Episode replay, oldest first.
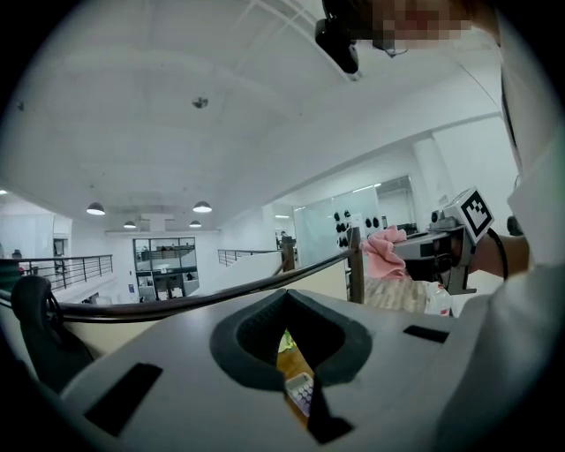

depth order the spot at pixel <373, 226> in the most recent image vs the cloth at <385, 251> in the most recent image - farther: the spot at pixel <373, 226> in the most recent image
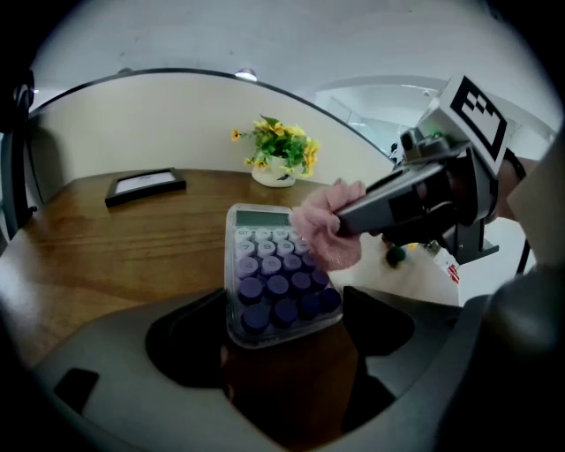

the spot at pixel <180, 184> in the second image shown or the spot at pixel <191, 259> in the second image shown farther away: the spot at pixel <180, 184> in the second image shown
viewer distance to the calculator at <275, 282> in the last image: 0.3 ft
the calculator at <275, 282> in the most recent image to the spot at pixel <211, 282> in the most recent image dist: 0.2 ft
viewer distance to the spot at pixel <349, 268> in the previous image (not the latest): 4.7 ft
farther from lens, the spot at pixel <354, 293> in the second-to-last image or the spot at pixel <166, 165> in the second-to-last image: the spot at pixel <166, 165> in the second-to-last image
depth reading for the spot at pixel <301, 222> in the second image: 0.4 ft
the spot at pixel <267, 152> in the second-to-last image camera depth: 9.3 ft
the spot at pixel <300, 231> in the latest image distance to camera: 0.4 ft
